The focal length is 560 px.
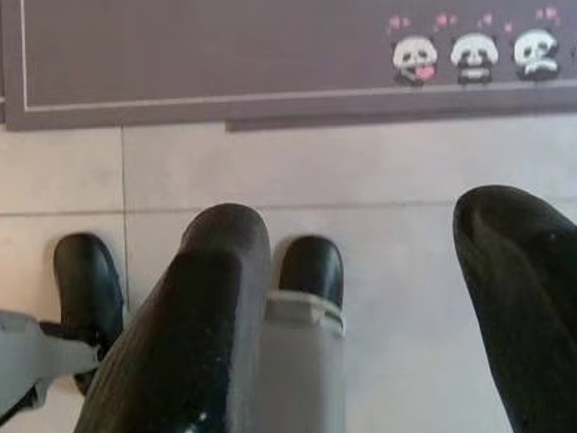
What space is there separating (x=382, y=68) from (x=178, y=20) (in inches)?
9.01

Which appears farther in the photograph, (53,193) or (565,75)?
(53,193)

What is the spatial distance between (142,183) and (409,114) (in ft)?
1.006

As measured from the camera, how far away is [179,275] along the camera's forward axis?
7.2 centimetres

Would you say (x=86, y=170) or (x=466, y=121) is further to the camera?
(x=86, y=170)

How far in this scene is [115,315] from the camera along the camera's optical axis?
2.081 feet

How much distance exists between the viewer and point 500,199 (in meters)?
0.091

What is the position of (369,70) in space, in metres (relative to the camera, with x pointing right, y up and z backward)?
(0.086, 0.156, -0.591)

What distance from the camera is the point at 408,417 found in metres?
0.620

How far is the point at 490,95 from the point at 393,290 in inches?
9.15

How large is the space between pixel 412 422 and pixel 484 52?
1.324 ft

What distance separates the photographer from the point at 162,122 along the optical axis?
625 mm

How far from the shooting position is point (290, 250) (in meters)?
0.616

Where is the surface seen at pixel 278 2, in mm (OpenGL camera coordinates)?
(-11, 230, -593)

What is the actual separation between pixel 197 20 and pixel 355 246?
302 mm

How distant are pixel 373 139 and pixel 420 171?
2.41 inches

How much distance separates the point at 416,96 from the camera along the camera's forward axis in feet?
1.934

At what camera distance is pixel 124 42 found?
0.616m

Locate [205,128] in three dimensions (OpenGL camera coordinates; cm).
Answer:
(-9.2, 9.8, -62.2)

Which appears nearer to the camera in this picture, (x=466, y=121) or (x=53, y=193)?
(x=466, y=121)

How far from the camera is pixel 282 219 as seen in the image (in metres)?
0.625
